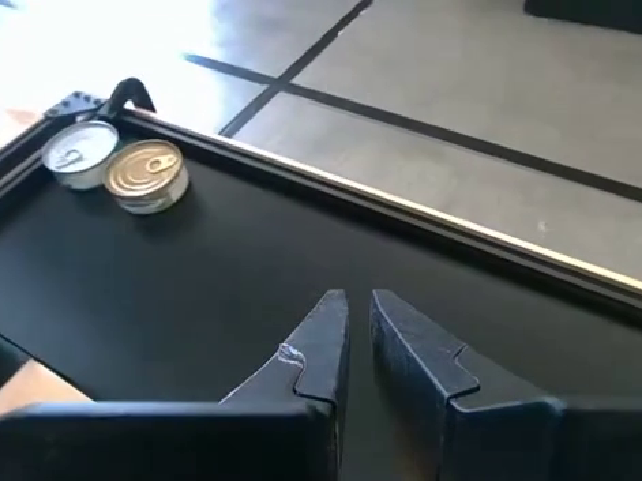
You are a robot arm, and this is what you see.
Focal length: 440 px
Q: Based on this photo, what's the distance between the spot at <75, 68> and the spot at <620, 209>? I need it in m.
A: Somewhere around 2.656 metres.
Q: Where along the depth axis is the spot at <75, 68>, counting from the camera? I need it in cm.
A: The camera is 239.1 centimetres from the spot at <75, 68>.
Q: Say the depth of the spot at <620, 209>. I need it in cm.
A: Estimated at 152.6 centimetres.
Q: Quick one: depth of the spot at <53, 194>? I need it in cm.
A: About 53.3 centimetres from the camera.
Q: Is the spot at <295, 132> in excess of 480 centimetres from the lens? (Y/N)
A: N
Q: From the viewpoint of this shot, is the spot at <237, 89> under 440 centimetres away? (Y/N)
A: Y
